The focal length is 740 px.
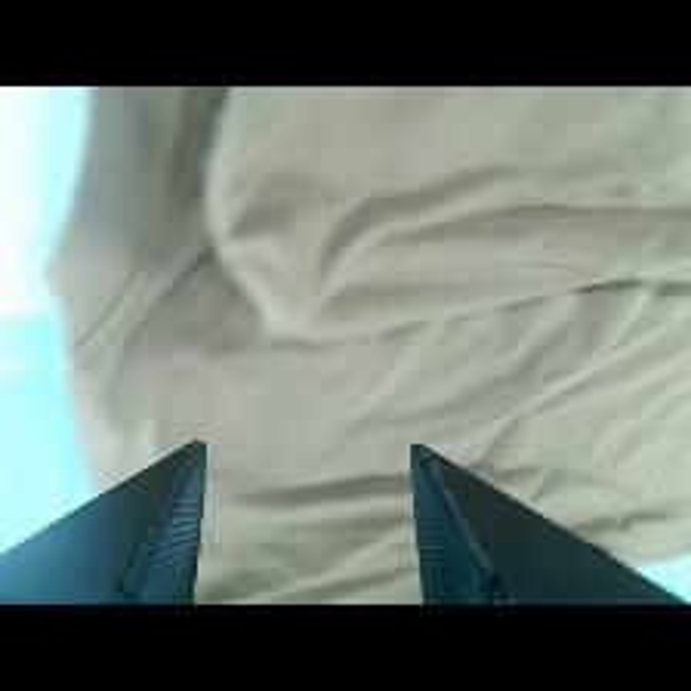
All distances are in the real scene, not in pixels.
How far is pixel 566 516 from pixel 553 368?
11.4 cm

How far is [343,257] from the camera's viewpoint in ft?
0.870

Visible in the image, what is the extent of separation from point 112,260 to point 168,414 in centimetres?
6.8

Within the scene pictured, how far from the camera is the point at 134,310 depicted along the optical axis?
0.249 m

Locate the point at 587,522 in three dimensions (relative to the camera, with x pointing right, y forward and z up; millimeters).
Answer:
(152, 424, -95)

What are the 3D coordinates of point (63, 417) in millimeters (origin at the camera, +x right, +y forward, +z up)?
(-92, 262, -22)

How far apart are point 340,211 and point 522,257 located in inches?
3.35

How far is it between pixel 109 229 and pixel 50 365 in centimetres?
5.3

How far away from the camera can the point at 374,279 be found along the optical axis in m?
0.276

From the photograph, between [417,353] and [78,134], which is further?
[417,353]

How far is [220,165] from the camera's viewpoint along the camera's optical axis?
0.751 ft

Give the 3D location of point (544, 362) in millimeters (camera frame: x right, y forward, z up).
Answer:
(101, 336, -2)

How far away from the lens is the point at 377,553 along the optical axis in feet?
1.215

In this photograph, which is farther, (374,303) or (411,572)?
(411,572)

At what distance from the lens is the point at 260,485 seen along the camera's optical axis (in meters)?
0.316

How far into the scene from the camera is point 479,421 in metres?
0.343

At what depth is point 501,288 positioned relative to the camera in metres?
0.301

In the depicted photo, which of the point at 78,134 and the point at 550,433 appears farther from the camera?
the point at 550,433

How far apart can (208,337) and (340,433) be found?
0.263ft

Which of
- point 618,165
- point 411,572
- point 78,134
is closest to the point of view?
point 78,134

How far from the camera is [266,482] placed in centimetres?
31.6

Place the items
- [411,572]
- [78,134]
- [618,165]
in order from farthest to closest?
[411,572] > [618,165] > [78,134]

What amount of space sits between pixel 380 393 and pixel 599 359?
0.373 ft
